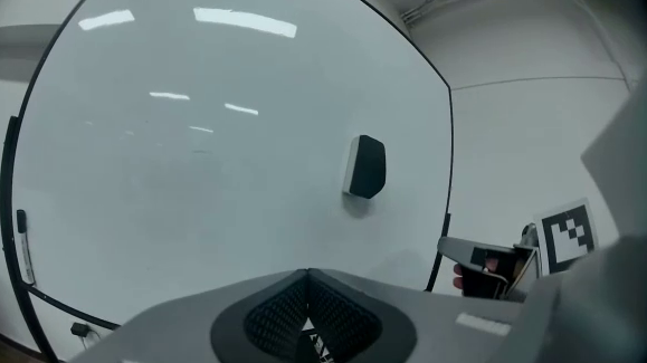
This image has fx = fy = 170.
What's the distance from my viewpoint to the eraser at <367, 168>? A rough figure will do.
30 cm
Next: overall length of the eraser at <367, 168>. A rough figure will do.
12 cm
